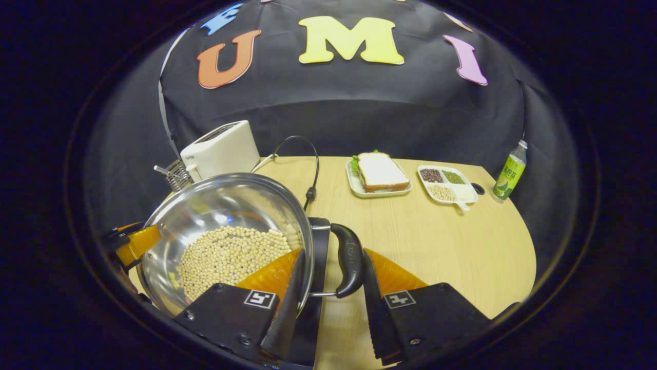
1. Estimate the distance from the camera to point 463,210.
29.5 centimeters.
2. Tell me which of point 320,265 and point 276,285 sits nearer to the lens.
Point 276,285.
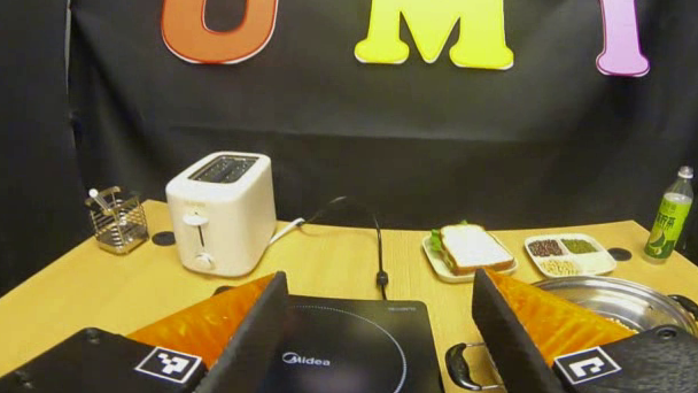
3. Estimate the distance from the camera to point 125,175.
77.1 centimeters.
4. Tell me which of point 170,361 and point 462,15 sits nearer to the lens.
Point 170,361.
